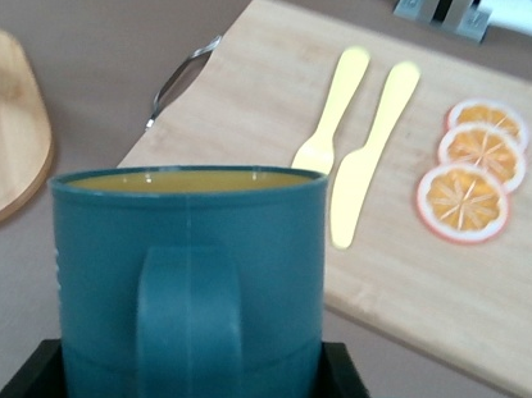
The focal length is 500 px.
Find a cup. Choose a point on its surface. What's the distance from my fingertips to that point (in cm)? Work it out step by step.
Where the fingertips would meet: pixel (193, 377), depth ≈ 16.4 cm
Cup: pixel (189, 287), depth ≈ 9.7 cm
Forward = object depth − fingertip depth = 9.7 − 16.4 = -6.7 cm
Right of the fingertips ≈ 0.3 cm
Down from the fingertips ≈ -4.3 cm
Straight-line distance = √(forward² + right² + down²) = √((-6.7)² + 0.3² + (-4.3)²) = 8.0 cm
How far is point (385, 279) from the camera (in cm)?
29.8
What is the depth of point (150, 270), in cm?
10.0
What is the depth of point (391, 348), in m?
0.291
